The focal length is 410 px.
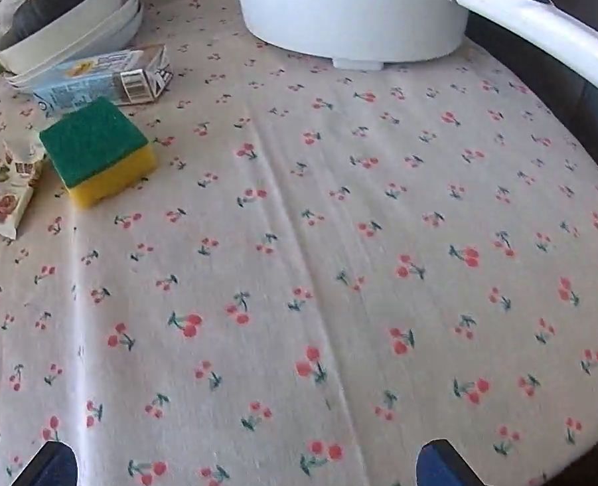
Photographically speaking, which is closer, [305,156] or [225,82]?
[305,156]

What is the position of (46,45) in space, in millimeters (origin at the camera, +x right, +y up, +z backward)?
(-233, 211, -314)

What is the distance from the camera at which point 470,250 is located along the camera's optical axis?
8.45 inches

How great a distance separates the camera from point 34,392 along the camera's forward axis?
0.19 metres

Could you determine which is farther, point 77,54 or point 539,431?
point 77,54

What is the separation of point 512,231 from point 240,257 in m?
0.16

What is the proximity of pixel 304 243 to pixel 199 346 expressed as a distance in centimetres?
7.8

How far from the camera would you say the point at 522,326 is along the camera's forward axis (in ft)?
0.61

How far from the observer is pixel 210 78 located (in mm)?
329

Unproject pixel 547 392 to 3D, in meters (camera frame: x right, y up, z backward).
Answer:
(0.125, -0.065, -0.164)

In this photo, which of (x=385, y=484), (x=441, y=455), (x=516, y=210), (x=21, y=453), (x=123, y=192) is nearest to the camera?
(x=441, y=455)

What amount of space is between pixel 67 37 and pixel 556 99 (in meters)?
0.54

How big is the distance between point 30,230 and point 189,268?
0.494ft

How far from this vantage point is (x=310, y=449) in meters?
0.16

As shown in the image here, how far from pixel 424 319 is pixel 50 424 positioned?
8.18 inches

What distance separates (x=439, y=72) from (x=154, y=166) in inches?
9.75

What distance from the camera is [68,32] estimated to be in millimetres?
318

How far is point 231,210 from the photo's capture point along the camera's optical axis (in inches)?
9.35

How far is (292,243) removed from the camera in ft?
0.72

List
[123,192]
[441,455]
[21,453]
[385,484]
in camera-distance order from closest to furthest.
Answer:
[441,455] → [385,484] → [21,453] → [123,192]

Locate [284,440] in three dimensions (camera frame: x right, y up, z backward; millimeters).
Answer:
(-5, -83, -158)

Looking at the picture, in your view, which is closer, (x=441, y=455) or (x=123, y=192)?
(x=441, y=455)

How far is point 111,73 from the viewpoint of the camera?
0.29 m
